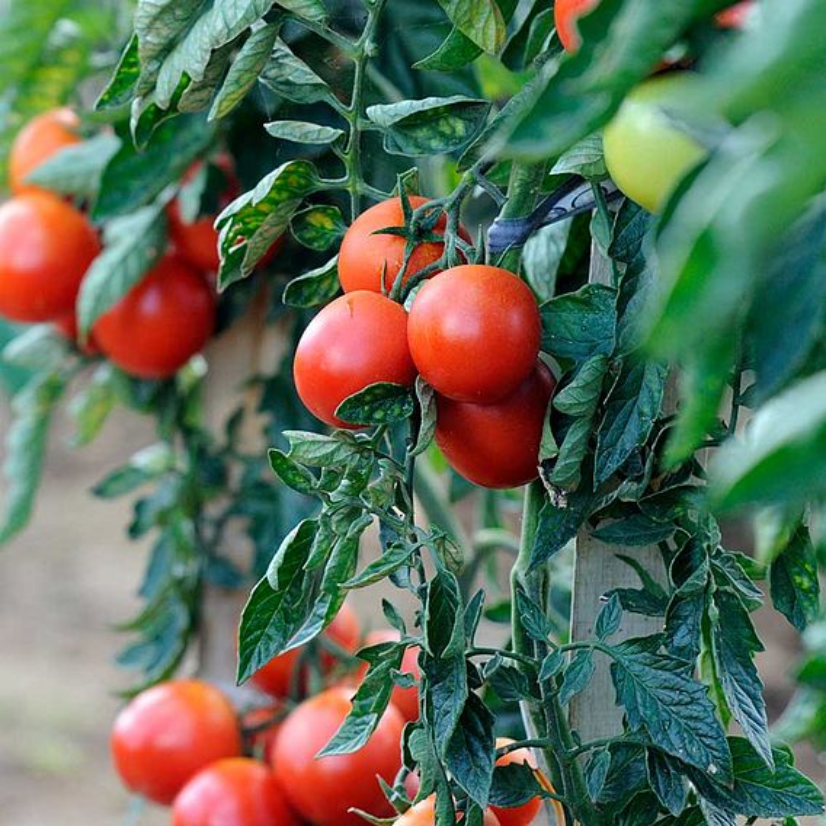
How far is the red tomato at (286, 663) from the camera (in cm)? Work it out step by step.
Endpoints: (261, 692), (358, 620)
Actual span: about 6.0 cm
Apparent span = sqrt((358 - 261)^2 + (692 - 620)^2) = 121 px
Focal length: about 4430 px
Depth = focal length * actual span / apparent span = 4430 * 6.0 / 121 = 219.7 cm
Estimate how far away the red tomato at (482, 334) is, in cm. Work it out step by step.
Endpoints: (473, 265), (473, 404)
Actual span: about 5.5 cm
Apparent span = 404 - 265 = 139 px
Depth = focal length * actual span / apparent span = 4430 * 5.5 / 139 = 175.3 cm
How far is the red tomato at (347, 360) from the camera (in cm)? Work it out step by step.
Endpoints: (354, 291), (354, 428)
Actual span: about 5.7 cm
Apparent span = 428 - 291 = 137 px
Depth = focal length * actual span / apparent span = 4430 * 5.7 / 137 = 184.3 cm
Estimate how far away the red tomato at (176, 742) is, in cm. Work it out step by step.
Endpoints: (117, 775), (227, 697)
Actual span: about 6.6 cm
Apparent span = sqrt((227 - 117)^2 + (775 - 697)^2) = 135 px
Depth = focal length * actual span / apparent span = 4430 * 6.6 / 135 = 216.6 cm
